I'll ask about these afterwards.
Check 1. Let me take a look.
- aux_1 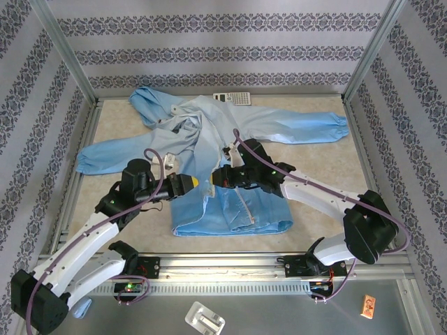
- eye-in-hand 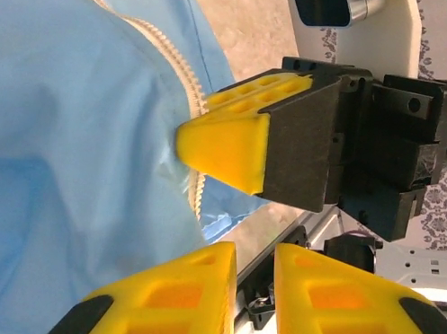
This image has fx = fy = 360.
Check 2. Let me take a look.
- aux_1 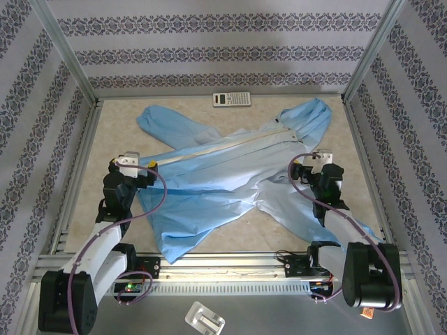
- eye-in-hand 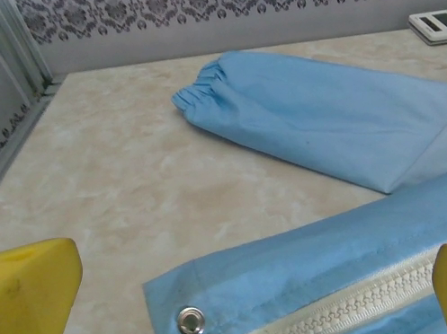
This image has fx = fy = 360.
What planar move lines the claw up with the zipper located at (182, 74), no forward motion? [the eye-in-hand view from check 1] left: 0.030 m; up: 0.028 m
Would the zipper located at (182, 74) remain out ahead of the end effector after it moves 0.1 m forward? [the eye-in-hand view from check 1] no
